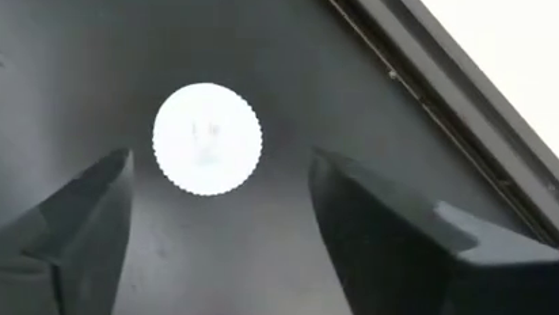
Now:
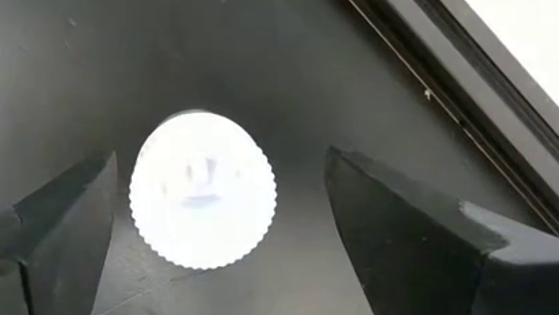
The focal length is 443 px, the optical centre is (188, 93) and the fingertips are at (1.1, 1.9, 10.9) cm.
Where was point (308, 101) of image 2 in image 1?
[294, 77]
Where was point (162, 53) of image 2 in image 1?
[174, 38]
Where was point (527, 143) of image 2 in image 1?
[474, 119]
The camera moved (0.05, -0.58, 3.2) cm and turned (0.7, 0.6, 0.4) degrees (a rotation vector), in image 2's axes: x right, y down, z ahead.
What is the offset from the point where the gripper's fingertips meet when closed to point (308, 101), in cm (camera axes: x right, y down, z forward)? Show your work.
Match in image 1: (294, 77)
Lens distortion: small
With the camera's turn undone = (294, 77) rotated by (-0.7, -0.6, -0.4) degrees = (289, 82)
Parallax in x = 289 − 308 = -19 px
Pixels from centre = 289 − 188 = 101 px
Depth = (focal length × move right − pixels from centre × move ahead) / parallax = (443 × 0.05 − 101 × 3.2) / (-19) = (22.15 − 323.2) / (-19) = -301.05 / (-19) = 15.8 cm
Right of the camera = (x − centre x) × depth / focal length = (308 − 188) × 15.8 / 443 = 4.3 cm
Down from the camera = (y − centre y) × depth / focal length = (101 − 93) × 15.8 / 443 = 0.3 cm
Offset = (right, down, depth) − fingertips = (4.3, 0.3, 15.8) − (1.1, 1.9, 10.9) = (3.2, -1.6, 4.9) cm
Would closing now pinch that exact spot? no
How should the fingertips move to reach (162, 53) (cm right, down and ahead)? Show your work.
Match in image 1: (174, 38)
Lens distortion: small
With the camera's turn undone = (174, 38) rotated by (-0.7, -0.6, -0.4) degrees = (169, 44)
Parallax in y = 44 − 53 = -9 px, too small to triangulate
Depth by eye ≈ 15.0 cm
Right of the camera = (x − centre x) × depth / focal length = (162 − 188) × 15.0 / 443 = -0.9 cm
Down from the camera = (y − centre y) × depth / focal length = (53 − 93) × 15.0 / 443 = -1.4 cm
Offset = (right, down, depth) − fingertips = (-0.9, -1.4, 15.0) − (1.1, 1.9, 10.9) = (-2.0, -3.3, 4.1) cm
Would closing now pinch that exact spot? no
